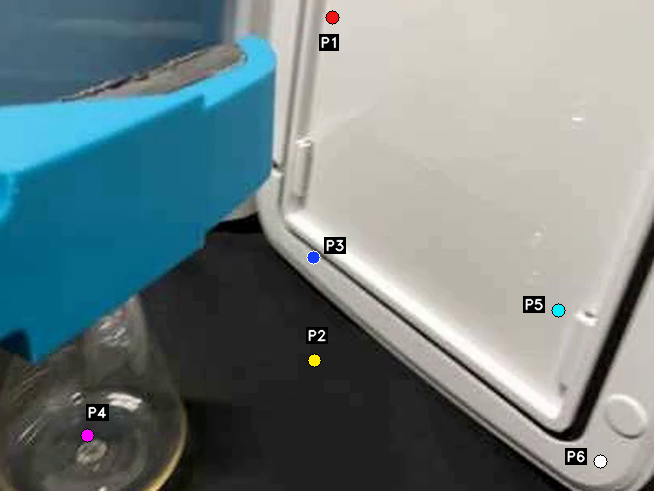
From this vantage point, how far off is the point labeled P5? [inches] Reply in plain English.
I'd estimate 12.0 in.
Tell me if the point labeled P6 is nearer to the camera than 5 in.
nope
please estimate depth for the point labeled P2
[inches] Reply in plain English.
The camera is 15.2 in from the point labeled P2.
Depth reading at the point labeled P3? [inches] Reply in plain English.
16.7 in.
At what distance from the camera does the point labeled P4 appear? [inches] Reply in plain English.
It's roughly 12.1 in from the lens.
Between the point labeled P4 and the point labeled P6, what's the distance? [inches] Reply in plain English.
They're about 8.3 in apart.
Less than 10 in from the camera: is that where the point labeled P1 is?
nope
